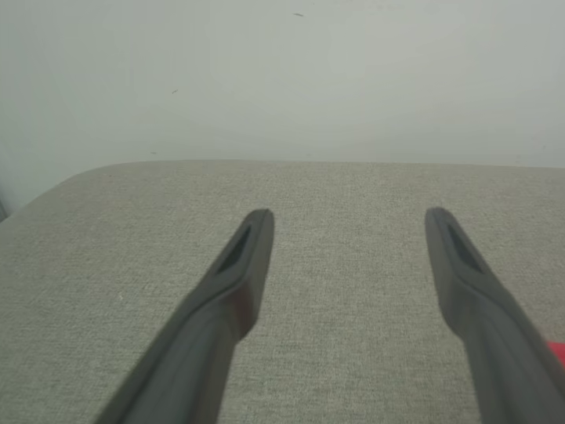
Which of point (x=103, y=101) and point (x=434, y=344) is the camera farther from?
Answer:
point (x=103, y=101)
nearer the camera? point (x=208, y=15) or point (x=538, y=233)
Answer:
point (x=538, y=233)
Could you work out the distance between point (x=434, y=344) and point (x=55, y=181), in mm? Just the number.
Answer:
799
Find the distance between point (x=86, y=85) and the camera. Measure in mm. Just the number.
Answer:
696
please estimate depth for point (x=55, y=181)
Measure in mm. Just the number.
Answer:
824
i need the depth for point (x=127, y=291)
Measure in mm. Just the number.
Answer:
313
